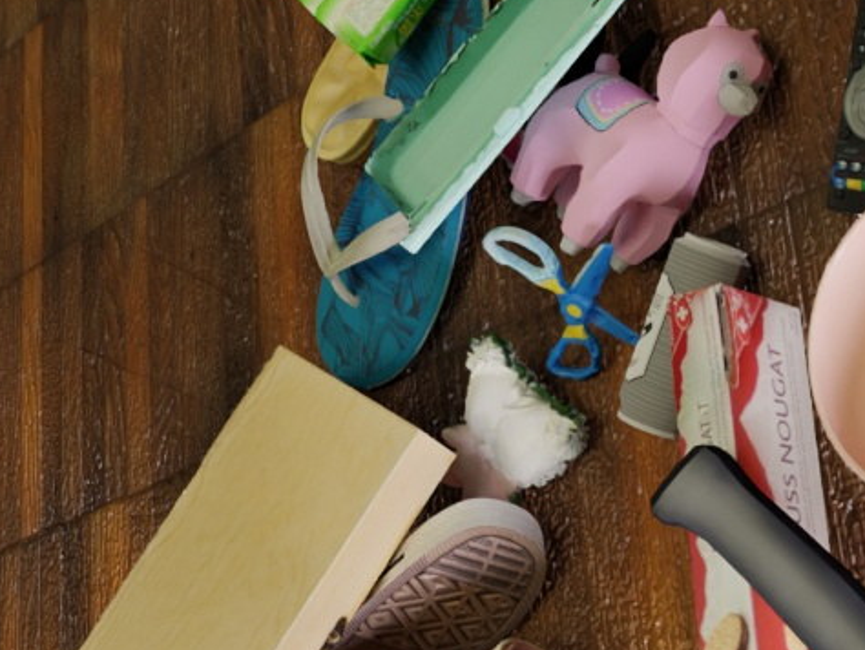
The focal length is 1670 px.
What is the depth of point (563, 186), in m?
1.002
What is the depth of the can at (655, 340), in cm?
90.7
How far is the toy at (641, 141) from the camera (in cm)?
94.2
